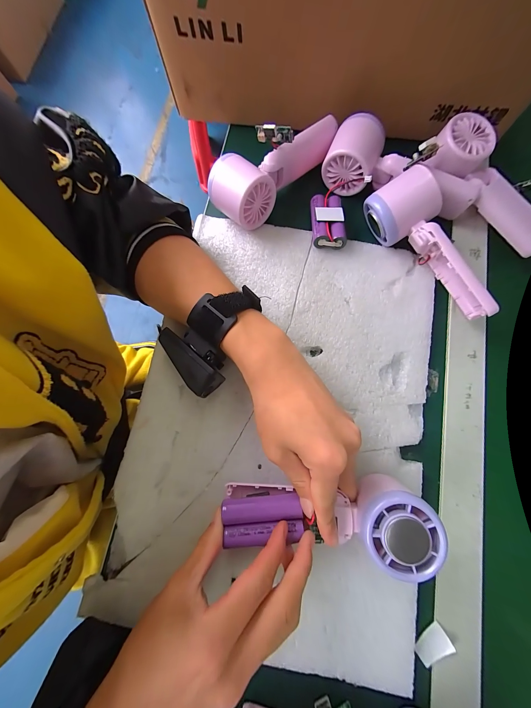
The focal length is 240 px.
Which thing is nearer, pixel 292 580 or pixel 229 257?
pixel 292 580

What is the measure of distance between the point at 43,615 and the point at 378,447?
34.1cm

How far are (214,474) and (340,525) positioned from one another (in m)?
0.117

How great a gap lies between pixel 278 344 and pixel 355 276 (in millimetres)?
142

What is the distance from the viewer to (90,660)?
0.174 meters

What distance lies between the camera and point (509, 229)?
0.268m

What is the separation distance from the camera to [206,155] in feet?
3.625

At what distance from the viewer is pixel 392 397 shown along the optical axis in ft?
0.801

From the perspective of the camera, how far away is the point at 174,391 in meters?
0.249

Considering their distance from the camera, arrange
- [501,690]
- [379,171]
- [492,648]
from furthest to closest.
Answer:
[492,648] > [501,690] > [379,171]

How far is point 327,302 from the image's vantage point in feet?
0.869

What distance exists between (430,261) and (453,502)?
24.4 cm

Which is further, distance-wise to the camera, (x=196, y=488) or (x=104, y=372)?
(x=104, y=372)

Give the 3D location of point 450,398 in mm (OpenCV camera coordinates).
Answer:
(193, 46, 255)

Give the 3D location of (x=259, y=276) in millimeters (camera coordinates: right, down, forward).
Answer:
(-7, -86, 272)

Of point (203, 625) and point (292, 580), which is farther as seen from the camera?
point (292, 580)

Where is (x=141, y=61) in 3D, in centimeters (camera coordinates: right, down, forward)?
(-64.8, -152.5, 127.3)

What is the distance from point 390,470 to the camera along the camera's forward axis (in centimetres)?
22.9

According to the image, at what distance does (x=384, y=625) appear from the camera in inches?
8.11

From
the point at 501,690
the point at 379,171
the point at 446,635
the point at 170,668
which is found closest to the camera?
the point at 170,668

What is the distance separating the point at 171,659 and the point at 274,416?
0.144m

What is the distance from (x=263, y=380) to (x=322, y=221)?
0.643ft

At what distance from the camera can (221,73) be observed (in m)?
0.274
